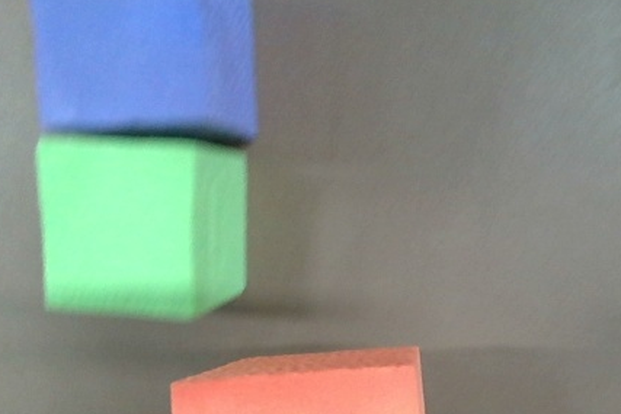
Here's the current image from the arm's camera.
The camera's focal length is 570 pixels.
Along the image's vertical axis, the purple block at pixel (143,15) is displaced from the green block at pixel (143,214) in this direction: up.
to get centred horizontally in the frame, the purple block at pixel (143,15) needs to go right.
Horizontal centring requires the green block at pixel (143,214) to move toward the right.
